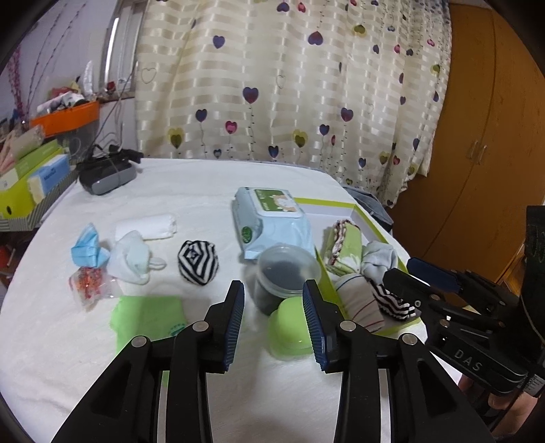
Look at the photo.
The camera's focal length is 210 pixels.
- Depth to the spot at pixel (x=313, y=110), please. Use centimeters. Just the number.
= 69.6
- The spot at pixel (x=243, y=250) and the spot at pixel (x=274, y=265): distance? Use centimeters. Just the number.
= 10.1
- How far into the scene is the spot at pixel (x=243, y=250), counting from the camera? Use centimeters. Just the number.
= 30.8
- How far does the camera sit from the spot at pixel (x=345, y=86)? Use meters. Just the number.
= 0.691
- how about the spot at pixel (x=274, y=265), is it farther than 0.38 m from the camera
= No
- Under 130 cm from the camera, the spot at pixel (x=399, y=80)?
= Yes
